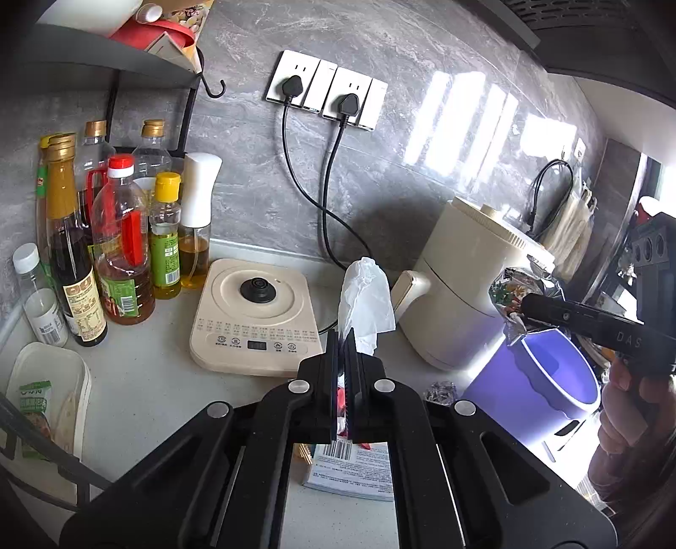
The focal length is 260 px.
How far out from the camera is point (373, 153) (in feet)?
1.335

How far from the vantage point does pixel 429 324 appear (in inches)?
15.48

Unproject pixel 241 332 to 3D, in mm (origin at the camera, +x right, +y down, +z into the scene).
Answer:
(-122, 79, 312)

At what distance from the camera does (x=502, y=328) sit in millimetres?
347

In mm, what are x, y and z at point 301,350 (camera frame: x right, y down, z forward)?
(-46, 102, 321)

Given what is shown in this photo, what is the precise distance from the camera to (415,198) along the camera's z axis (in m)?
0.471

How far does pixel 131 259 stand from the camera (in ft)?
0.784

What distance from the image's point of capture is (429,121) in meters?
0.390

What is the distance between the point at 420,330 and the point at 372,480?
0.261m

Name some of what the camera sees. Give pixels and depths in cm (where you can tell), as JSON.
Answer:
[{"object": "crumpled white tissue", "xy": [366, 292], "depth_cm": 13.8}, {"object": "foil ball", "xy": [440, 391], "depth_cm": 35.6}, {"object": "purple bin", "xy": [549, 376]}, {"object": "white tray", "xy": [58, 361]}]

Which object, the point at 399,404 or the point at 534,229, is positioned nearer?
the point at 399,404

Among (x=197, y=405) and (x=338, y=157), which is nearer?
(x=197, y=405)

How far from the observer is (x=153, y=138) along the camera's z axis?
9.94 inches

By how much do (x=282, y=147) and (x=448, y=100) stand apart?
0.312 m

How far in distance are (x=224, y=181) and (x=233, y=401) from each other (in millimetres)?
328

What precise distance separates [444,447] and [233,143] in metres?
0.430

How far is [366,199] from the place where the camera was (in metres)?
0.454

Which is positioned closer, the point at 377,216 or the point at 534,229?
the point at 377,216
